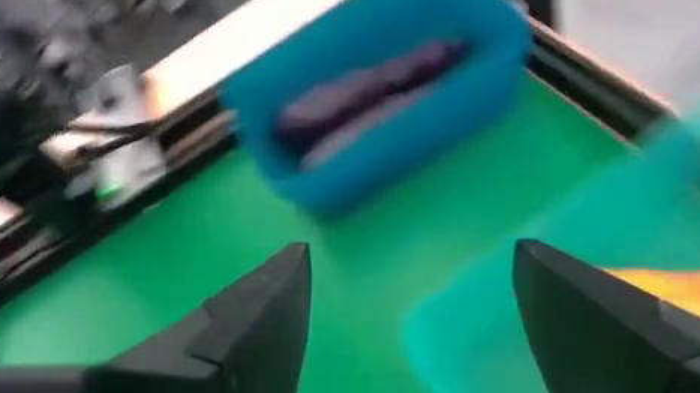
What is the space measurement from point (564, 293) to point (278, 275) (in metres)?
0.049

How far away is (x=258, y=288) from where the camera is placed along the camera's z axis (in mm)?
83

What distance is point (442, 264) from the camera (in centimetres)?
30.4

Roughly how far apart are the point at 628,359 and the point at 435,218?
10.33 inches

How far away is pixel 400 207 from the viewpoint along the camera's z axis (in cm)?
33.9

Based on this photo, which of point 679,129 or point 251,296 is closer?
point 251,296

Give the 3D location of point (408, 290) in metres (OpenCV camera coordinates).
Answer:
(0.037, 0.058, 0.304)

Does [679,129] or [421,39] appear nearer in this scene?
[679,129]

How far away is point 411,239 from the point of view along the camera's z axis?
32.2 cm

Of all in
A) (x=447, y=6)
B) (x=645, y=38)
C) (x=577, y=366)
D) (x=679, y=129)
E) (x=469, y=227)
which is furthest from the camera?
(x=645, y=38)

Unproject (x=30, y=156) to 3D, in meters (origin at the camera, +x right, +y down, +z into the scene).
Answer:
(-0.229, -0.029, 0.350)

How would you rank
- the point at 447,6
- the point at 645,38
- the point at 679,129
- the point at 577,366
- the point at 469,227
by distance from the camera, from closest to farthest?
the point at 577,366 → the point at 679,129 → the point at 469,227 → the point at 447,6 → the point at 645,38

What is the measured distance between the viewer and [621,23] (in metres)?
1.386

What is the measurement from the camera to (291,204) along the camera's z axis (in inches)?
14.87

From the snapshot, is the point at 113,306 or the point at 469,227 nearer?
the point at 469,227

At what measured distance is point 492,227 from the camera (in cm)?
30.5

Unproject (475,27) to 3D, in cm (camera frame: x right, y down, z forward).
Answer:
(9.5, -12.7, 35.9)

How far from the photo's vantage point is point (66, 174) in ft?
1.269

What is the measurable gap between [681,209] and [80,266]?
45.3 centimetres

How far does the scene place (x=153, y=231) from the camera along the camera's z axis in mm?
419

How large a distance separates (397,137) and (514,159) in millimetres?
81

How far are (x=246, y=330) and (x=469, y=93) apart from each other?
10.67 inches

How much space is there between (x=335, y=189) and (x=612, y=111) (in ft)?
0.608
